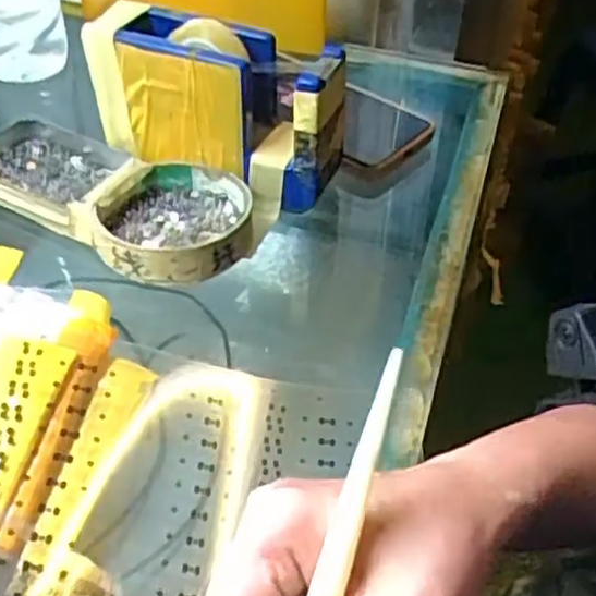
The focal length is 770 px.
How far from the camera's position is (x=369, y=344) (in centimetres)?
63.6

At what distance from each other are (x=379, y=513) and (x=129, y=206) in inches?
10.67

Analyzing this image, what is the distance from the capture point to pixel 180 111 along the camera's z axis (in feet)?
1.446

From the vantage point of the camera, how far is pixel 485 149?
0.520m

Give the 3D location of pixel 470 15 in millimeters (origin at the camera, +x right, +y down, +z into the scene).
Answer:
(138, -222, 640)

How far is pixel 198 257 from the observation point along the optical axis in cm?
39.3

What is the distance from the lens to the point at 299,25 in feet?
2.129

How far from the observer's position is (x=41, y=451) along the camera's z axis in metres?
0.283

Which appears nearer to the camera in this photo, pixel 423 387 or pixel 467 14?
pixel 423 387

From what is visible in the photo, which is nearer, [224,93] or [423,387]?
[423,387]

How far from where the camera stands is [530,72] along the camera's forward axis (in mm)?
1335

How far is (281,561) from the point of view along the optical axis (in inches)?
8.72

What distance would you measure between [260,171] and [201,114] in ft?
0.146

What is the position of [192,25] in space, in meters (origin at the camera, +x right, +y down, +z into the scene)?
(-0.055, -0.142, 0.428)

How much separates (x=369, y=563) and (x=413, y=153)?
12.93 inches

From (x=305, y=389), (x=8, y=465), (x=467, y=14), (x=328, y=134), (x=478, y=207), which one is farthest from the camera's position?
(x=467, y=14)

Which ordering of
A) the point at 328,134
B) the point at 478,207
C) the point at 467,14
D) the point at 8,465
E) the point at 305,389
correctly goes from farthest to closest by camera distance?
the point at 467,14, the point at 478,207, the point at 328,134, the point at 305,389, the point at 8,465

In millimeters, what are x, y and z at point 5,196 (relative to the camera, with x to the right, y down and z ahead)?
(-160, -54, 437)

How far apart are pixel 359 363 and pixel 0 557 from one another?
0.405 meters

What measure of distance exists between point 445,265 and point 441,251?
0.040 feet

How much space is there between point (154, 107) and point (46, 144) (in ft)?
0.278

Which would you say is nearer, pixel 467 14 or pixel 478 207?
pixel 478 207

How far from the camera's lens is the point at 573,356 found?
0.998 feet
